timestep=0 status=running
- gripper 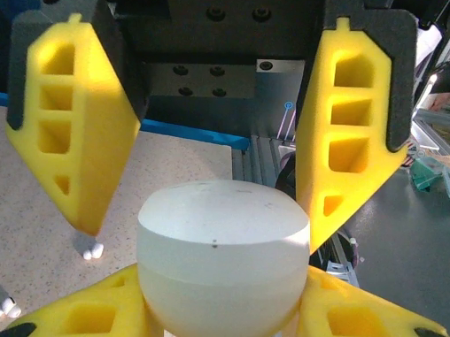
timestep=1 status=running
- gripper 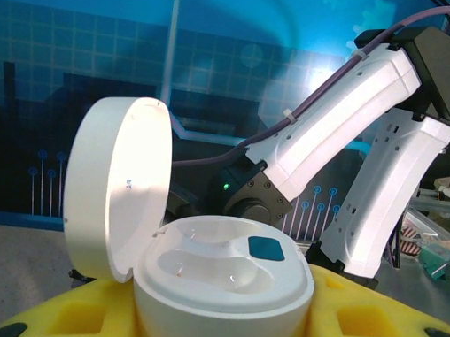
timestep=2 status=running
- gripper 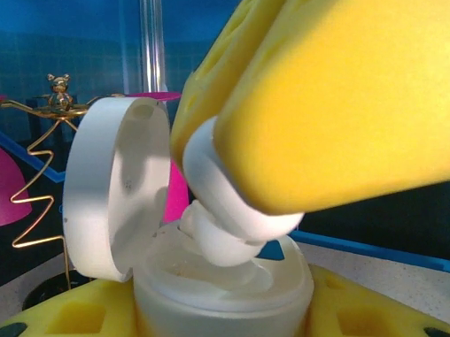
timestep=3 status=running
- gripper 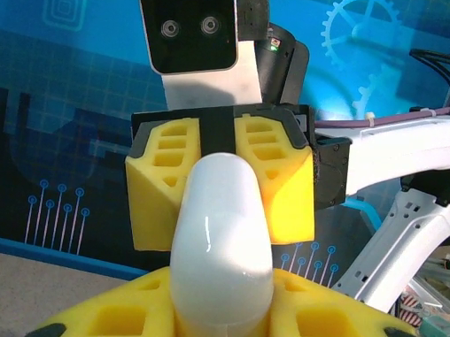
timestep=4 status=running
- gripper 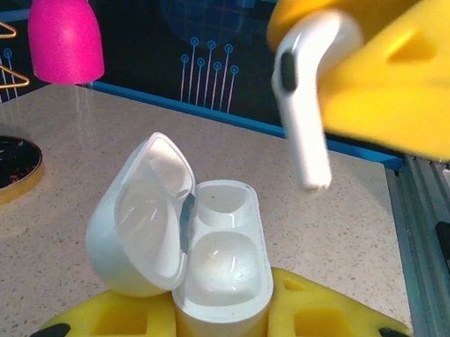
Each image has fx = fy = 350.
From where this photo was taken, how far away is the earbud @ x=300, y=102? 5.7 centimetres
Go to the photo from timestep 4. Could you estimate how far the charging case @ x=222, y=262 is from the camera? 7.1 centimetres
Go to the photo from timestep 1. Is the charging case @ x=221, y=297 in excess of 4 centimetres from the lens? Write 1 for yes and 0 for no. 1
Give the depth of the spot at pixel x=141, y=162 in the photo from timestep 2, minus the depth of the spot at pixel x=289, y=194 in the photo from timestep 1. -25.4 centimetres
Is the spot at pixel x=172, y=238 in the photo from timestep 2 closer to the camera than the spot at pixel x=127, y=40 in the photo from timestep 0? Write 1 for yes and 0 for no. 1
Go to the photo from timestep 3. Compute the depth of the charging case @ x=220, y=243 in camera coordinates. 6.7 centimetres
